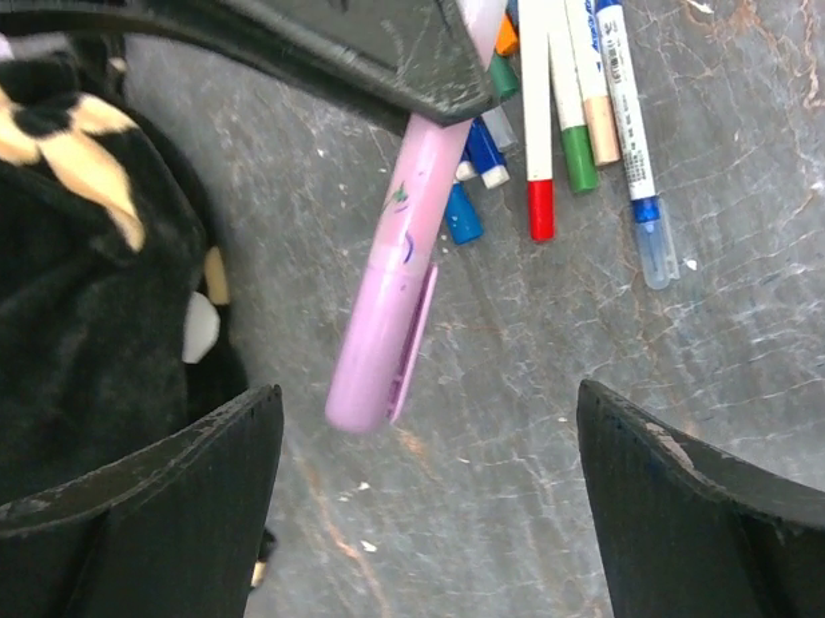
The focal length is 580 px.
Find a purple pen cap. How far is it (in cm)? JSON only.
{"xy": [369, 387], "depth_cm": 13.3}
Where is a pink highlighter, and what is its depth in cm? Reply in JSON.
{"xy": [396, 288], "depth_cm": 13.2}
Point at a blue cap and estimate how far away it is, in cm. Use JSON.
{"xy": [463, 221], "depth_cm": 31.0}
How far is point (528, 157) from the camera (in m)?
0.28
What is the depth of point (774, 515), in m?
0.07
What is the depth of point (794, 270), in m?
0.25
